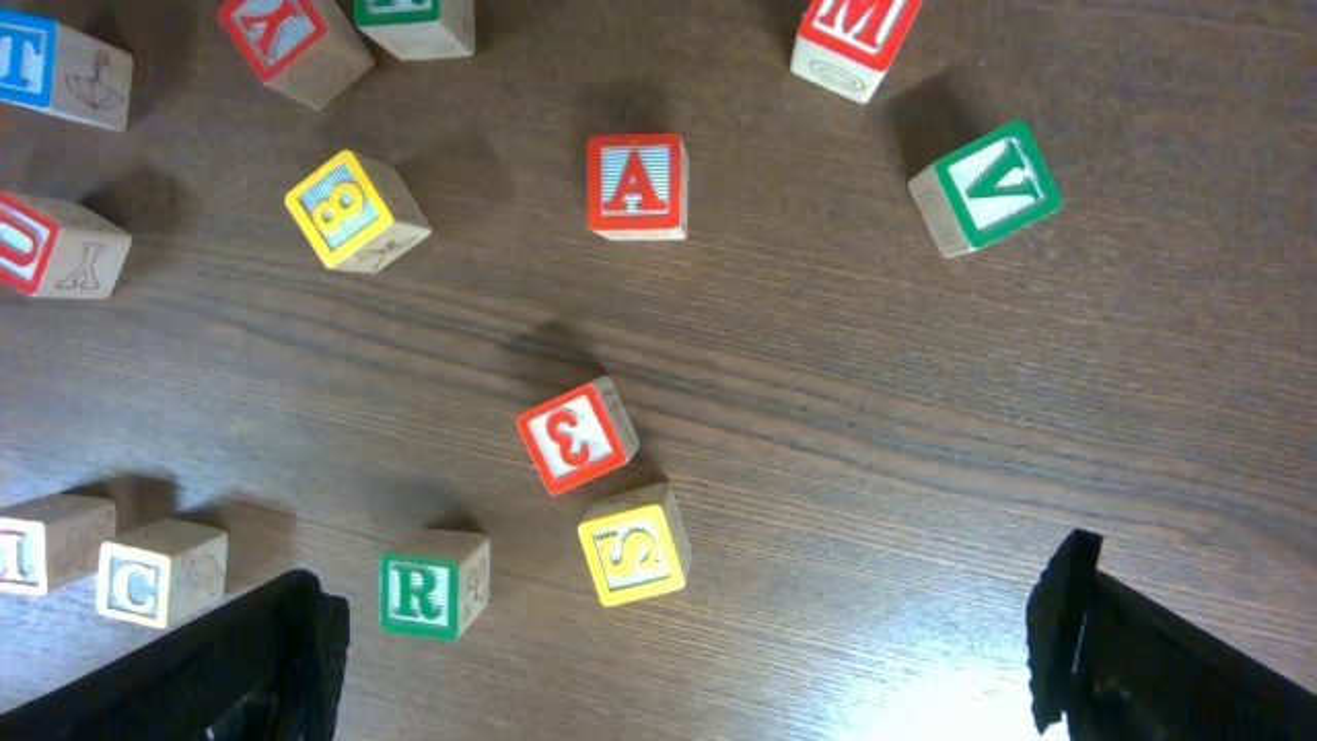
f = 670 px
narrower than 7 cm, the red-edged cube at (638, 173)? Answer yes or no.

Yes.

